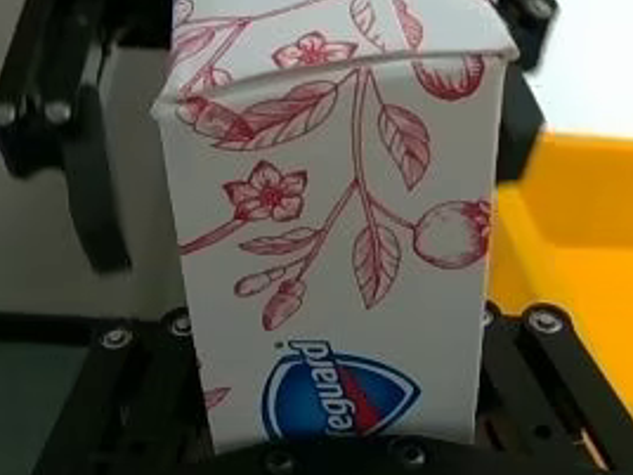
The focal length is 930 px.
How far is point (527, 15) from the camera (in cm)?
18.5
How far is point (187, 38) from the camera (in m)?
0.107
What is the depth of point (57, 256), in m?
1.150
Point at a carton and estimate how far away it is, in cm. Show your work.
Location: (329, 100)
Edges: (163, 141), (492, 173)
Size in the image = √((492 − 163)² + (173 − 141)²) = 331 px
True size ≈ 3.7 cm
Depth = focal length × true size ÷ size in the image = 930 × 3.7 ÷ 331 = 10.4 cm
